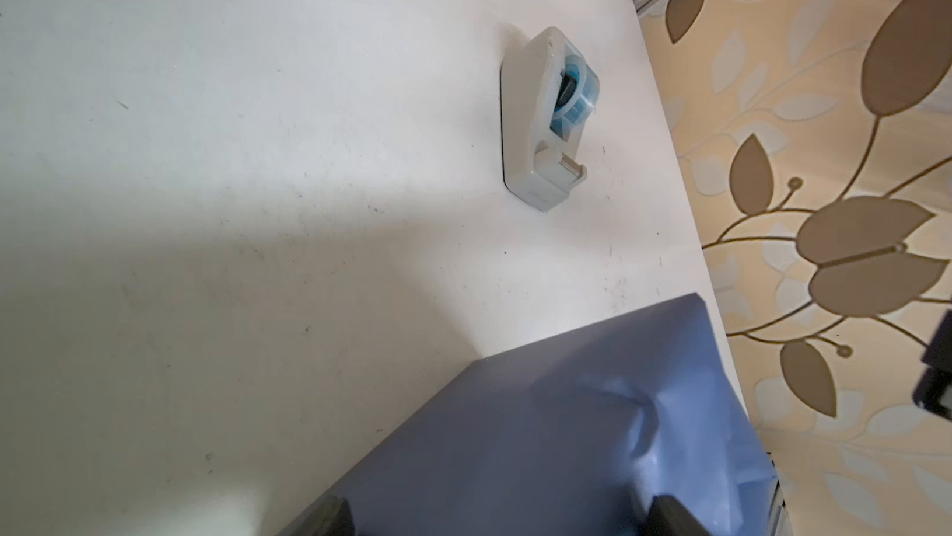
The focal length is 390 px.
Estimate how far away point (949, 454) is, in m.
0.489
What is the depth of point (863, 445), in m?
0.543
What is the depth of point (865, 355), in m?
0.530
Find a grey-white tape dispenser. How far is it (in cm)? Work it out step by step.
Pixel: (547, 122)
Edge pixels: (501, 119), (587, 118)
Size in pixels = √((587 − 501)² + (119 − 118)²) = 86 px
Real size ≈ 6.4 cm
Depth = focal length × real size ÷ size in pixels = 390 × 6.4 ÷ 86 = 29.0 cm
